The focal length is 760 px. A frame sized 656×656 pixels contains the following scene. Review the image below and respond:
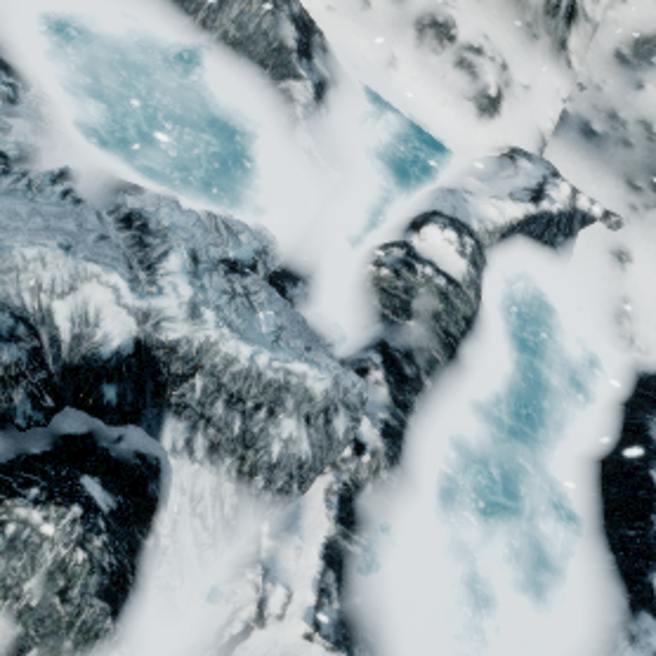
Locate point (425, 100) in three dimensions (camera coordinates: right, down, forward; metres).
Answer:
(1.06, -2.43, 7.90)

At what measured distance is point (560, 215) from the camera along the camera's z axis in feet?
24.9

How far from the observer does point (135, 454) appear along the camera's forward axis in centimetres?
433

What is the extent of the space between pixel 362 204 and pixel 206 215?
1751 millimetres

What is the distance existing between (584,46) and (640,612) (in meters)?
7.19

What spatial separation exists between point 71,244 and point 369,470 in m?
2.36

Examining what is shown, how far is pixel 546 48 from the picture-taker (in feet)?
29.3

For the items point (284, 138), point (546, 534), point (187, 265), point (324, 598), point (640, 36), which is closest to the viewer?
point (324, 598)

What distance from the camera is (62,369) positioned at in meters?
4.26

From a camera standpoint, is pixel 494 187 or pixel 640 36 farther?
pixel 640 36

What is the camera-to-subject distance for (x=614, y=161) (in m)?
8.69

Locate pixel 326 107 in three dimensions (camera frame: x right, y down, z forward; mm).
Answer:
(10, -2080, 7021)

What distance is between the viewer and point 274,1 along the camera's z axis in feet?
22.3

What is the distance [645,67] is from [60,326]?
8552 millimetres

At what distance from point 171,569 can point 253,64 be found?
14.6 ft

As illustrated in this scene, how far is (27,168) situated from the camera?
200 inches

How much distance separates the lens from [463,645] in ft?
16.7

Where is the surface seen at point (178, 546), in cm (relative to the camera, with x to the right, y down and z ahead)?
(-83, 123, 439)

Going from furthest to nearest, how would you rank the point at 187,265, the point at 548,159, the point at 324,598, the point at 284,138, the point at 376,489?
the point at 548,159, the point at 284,138, the point at 376,489, the point at 187,265, the point at 324,598

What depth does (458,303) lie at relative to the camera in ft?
20.5

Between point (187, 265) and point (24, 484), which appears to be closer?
point (24, 484)

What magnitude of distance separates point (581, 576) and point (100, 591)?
3696 mm

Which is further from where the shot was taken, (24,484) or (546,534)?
(546,534)
